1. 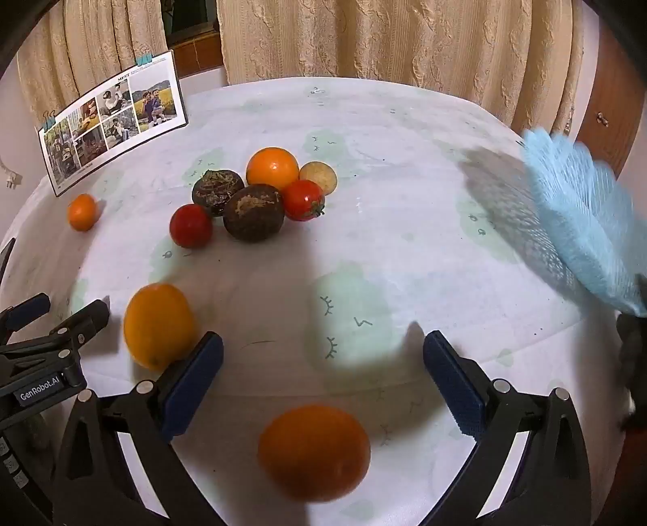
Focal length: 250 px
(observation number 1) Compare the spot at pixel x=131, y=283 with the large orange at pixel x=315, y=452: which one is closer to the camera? large orange at pixel x=315, y=452
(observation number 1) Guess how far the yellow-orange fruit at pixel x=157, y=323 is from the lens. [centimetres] 9.0
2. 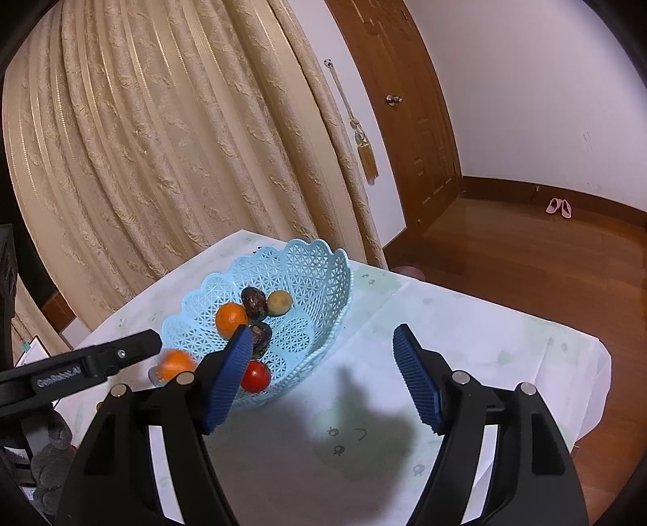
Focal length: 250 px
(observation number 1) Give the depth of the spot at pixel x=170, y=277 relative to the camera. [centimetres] 13.6
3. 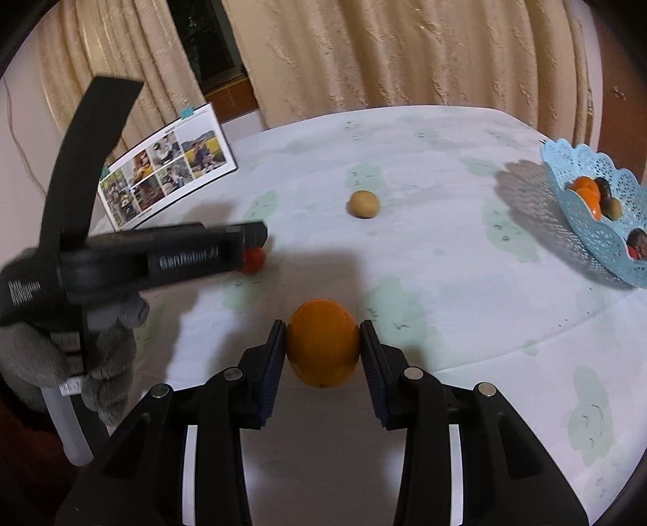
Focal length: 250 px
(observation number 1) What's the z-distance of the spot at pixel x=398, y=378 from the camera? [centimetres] 10.1
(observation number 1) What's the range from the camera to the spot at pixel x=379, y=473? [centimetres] 7.5
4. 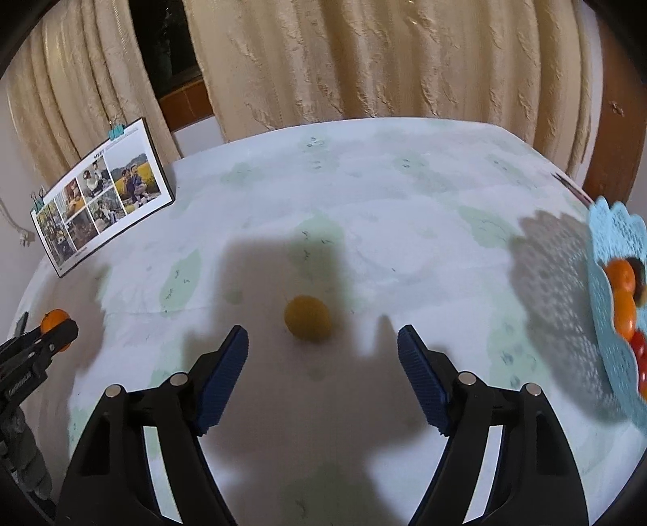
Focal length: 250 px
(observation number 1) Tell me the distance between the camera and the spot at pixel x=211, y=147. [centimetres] 24.0
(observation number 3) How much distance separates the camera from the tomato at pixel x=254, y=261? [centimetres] 19.5
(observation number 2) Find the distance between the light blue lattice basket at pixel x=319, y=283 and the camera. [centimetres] 25.5
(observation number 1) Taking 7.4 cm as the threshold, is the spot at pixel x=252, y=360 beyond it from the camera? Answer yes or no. yes
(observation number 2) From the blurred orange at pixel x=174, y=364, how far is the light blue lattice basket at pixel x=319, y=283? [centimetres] 16.2
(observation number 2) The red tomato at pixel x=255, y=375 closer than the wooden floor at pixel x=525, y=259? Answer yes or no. yes
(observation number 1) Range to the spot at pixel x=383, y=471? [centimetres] 7.6
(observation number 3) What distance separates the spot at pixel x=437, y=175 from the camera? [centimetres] 24.0
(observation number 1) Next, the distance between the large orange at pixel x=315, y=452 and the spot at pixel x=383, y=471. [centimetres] 4.5
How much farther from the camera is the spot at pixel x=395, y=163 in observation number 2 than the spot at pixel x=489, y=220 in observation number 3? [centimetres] 116.7
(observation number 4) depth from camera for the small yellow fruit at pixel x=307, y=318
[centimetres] 12.9
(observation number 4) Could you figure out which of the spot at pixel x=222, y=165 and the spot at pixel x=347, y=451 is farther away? spot at pixel x=222, y=165
